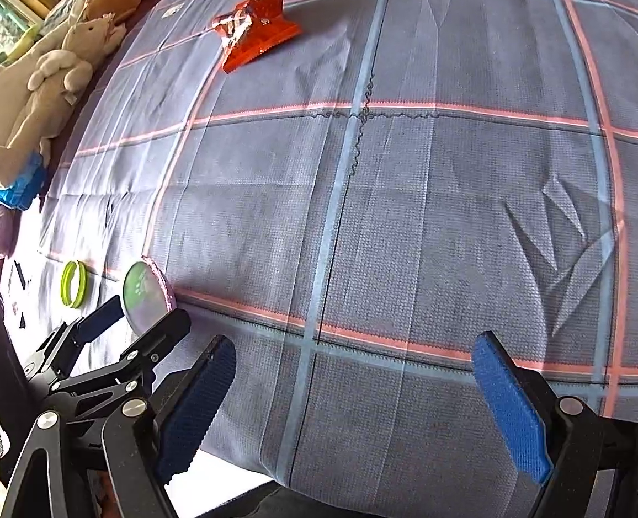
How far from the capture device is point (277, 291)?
8.10 inches

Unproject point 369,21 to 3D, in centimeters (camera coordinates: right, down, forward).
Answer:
(3.8, -20.3, 23.7)

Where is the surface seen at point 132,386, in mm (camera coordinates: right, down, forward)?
(-91, 61, 137)

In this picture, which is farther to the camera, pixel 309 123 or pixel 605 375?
pixel 309 123

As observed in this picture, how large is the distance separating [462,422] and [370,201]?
0.135 metres

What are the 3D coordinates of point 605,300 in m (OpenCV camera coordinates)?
(0.148, 0.024, 0.129)

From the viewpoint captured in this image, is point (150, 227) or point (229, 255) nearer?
point (229, 255)

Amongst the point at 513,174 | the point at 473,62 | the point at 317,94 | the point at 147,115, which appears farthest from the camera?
the point at 147,115

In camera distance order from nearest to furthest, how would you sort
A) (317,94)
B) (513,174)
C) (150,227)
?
(513,174)
(317,94)
(150,227)

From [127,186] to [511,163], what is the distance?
0.343 metres

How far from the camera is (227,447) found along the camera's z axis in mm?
195

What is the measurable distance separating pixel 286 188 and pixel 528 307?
0.165m

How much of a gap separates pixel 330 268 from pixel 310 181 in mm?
60

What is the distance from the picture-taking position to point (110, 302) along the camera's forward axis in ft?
0.789

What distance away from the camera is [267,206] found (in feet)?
0.736

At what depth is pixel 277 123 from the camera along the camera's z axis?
242mm

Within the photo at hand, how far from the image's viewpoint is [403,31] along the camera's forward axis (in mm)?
221

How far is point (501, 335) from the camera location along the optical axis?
150 millimetres

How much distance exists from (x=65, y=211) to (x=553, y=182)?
53.7 centimetres

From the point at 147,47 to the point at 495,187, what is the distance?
53.7cm

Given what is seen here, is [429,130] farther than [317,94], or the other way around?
[317,94]

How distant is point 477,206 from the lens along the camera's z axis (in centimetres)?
17.0

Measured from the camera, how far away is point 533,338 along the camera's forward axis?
143 mm
